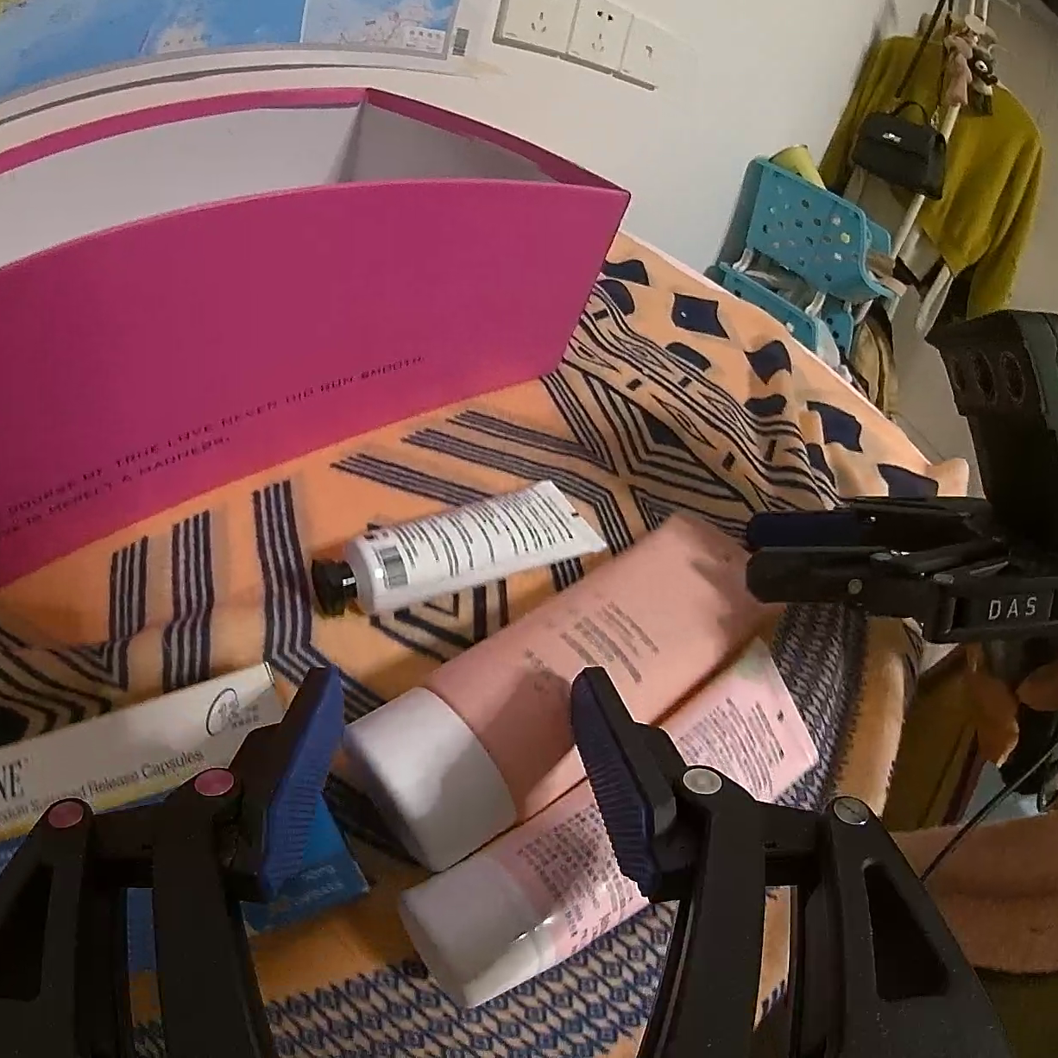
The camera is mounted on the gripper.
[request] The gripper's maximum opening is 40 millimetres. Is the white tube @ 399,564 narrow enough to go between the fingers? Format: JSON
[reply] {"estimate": true}
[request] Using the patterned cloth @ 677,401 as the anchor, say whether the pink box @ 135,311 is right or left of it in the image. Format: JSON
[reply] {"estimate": "left"}
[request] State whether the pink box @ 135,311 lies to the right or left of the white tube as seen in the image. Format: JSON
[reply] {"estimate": "left"}
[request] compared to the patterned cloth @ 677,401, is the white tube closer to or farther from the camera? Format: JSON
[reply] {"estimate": "closer"}
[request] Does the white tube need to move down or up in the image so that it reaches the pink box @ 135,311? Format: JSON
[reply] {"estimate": "up"}
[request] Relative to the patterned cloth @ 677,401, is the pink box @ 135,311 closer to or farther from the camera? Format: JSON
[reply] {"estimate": "closer"}
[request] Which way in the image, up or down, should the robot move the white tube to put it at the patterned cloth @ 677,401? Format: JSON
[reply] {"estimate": "up"}
